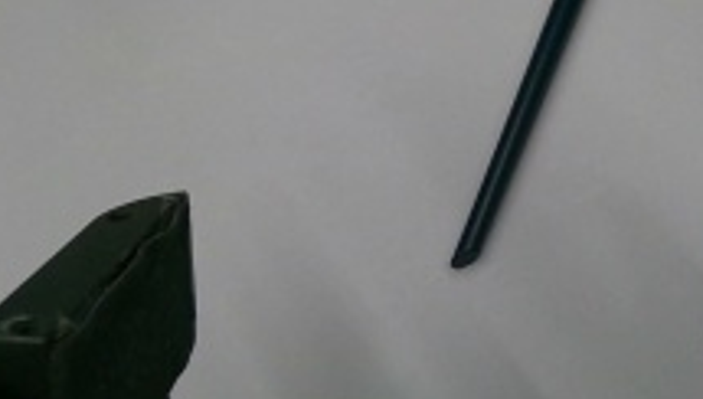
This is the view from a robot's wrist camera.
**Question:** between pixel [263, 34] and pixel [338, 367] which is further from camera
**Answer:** Pixel [263, 34]

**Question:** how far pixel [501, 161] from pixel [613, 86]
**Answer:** 3.8 cm

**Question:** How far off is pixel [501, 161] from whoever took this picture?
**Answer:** 16.2 cm

